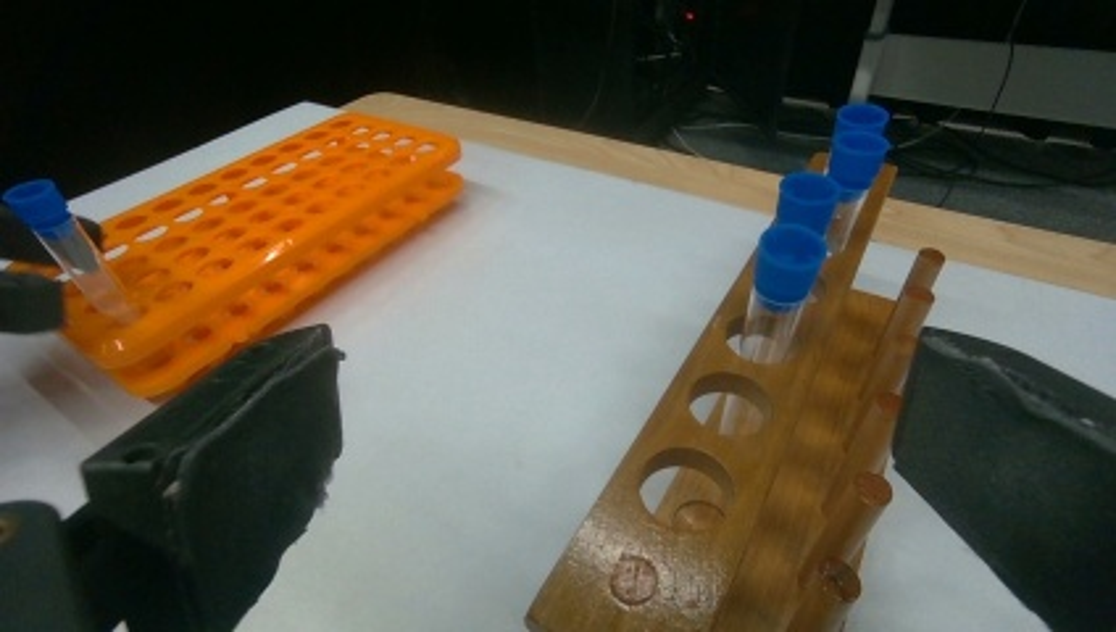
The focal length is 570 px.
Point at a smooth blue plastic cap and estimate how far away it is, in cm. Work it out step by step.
Location: (859, 151)
Endpoints: (851, 189), (863, 132)
Apparent size = √((863 − 851)² + (189 − 132)²) = 58 px
Actual size ≈ 1.9 cm
Distance from the camera = focal length × actual size / apparent size = 570 × 1.9 / 58 = 18.7 cm
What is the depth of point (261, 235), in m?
0.314
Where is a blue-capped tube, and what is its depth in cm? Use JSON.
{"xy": [32, 198], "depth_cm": 21.6}
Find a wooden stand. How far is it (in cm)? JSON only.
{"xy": [719, 541], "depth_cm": 12.7}
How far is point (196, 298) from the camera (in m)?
0.276
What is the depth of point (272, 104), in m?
1.266
